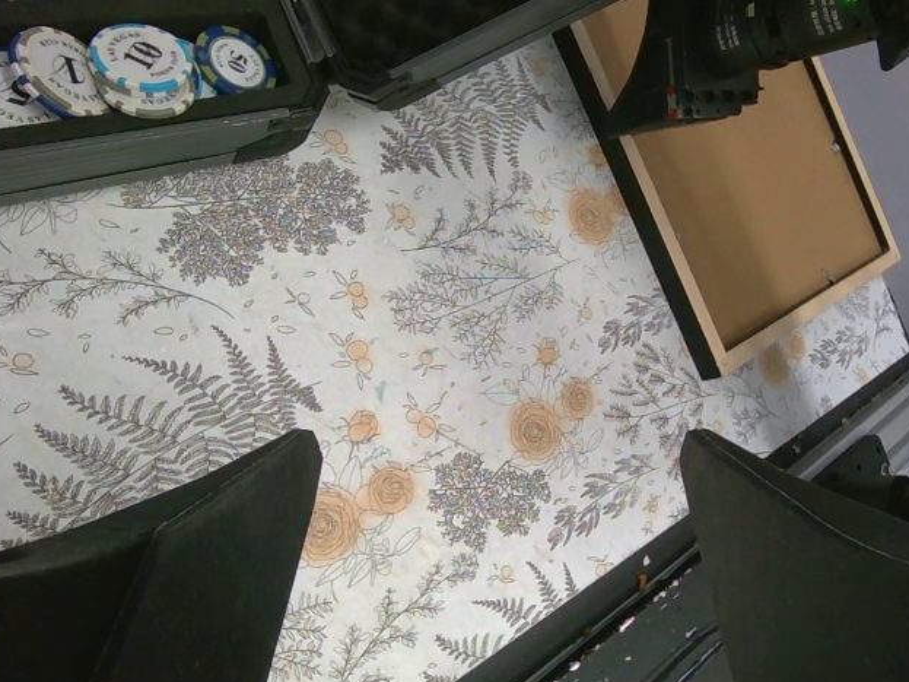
| jaw tip to the chips at (108, 66) distance (centimeters) | 25.9 |
